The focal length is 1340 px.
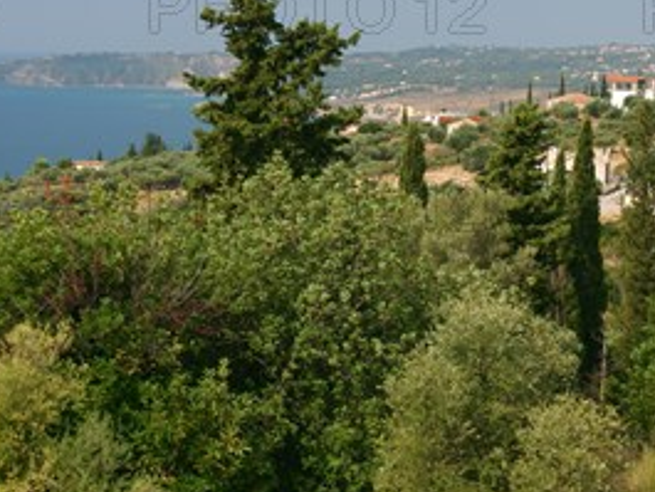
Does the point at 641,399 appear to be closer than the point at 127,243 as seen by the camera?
No

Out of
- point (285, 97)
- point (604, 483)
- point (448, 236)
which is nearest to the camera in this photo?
point (604, 483)

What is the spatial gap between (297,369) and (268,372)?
1.16ft

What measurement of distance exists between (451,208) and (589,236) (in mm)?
3829

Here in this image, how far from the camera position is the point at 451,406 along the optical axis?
1513 centimetres

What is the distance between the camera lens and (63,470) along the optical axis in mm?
12292

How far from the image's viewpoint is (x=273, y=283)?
15.9 meters

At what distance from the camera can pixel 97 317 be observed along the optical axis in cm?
1402

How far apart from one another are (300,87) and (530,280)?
8057mm

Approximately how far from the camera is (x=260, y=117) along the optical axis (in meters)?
23.9

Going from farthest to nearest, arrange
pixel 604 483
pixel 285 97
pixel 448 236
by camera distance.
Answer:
1. pixel 448 236
2. pixel 285 97
3. pixel 604 483

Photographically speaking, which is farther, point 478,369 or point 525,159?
point 525,159

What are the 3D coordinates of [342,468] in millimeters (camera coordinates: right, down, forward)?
(173, 2575, 15421)

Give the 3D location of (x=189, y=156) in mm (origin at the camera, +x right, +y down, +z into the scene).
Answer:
(-6992, -4500, 68201)

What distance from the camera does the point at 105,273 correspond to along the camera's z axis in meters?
14.6

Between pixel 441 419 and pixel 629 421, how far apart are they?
41.3ft

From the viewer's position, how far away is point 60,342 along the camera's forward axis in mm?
13476

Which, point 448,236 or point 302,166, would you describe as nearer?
point 302,166

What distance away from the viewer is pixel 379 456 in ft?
49.9

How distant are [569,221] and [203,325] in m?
19.1

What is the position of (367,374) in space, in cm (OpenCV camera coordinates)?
(47, 153, 1585)

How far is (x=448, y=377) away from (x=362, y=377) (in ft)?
3.76

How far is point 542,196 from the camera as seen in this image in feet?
105
